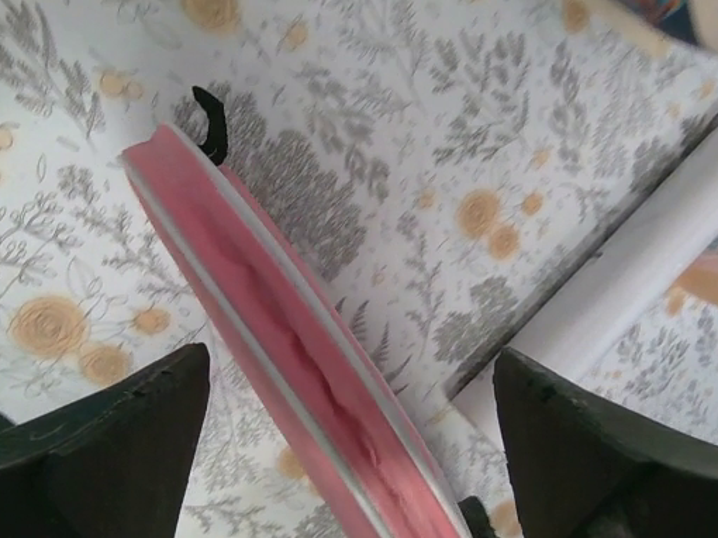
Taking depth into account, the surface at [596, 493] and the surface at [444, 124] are 13 inches apart.
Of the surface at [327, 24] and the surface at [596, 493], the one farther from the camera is the surface at [327, 24].
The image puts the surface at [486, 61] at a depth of 15 inches.
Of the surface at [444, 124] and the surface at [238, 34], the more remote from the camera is the surface at [444, 124].
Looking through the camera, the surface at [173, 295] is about 13 inches away.
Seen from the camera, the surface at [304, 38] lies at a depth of 13 inches.
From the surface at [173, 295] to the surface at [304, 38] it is 7 inches.
